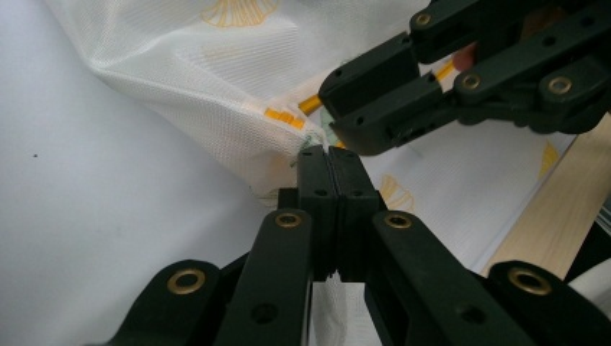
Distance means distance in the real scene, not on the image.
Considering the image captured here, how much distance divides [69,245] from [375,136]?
123 mm

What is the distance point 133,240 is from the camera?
0.124 metres

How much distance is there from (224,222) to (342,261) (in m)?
0.068

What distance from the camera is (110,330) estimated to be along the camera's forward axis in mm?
110

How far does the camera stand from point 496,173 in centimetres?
17.9

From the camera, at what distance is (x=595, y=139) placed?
9.40 inches

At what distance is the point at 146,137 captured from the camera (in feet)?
0.473

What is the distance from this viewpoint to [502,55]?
9.9 cm

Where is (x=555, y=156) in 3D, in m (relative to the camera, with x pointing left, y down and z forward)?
(-0.170, -0.011, 0.209)

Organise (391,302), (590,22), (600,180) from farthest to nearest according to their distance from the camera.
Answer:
(600,180) > (590,22) > (391,302)

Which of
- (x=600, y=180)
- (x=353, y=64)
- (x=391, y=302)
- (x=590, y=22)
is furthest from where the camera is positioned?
(x=600, y=180)

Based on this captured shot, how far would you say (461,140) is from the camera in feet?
0.603

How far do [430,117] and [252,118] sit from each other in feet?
0.211

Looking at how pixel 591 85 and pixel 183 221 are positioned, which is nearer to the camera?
pixel 591 85

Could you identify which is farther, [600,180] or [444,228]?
[600,180]

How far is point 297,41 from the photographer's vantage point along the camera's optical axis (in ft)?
0.607

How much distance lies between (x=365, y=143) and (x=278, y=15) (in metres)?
0.118

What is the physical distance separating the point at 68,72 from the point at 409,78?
0.161 m

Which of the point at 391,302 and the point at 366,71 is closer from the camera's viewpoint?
the point at 391,302

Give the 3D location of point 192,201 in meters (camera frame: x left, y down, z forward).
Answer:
(0.048, 0.012, 0.135)

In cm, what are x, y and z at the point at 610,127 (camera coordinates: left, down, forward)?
(-24.5, -3.6, 24.9)

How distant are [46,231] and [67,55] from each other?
0.304 ft

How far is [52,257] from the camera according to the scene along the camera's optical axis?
11.7 cm
